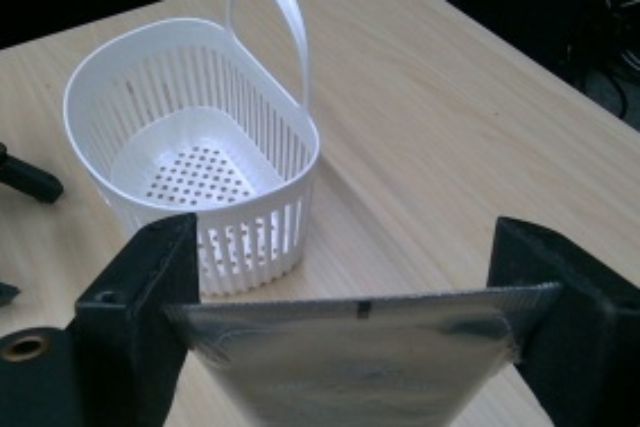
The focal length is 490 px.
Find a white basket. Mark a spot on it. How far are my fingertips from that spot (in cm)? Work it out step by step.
Where the fingertips would meet: pixel (334, 238), depth: about 11.2 cm
White basket: pixel (195, 136), depth: about 38.4 cm
Ahead = object depth - fingertip depth = 38.4 - 11.2 = 27.2 cm
Right of the fingertips: about -8.7 cm
Down from the fingertips: about -6.4 cm
Straight-line distance = sqrt(ahead^2 + right^2 + down^2) = sqrt(27.2^2 + (-8.7)^2 + (-6.4)^2) = 29.3 cm
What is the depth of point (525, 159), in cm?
39.2
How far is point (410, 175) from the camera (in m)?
0.380
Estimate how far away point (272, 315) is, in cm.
6.6
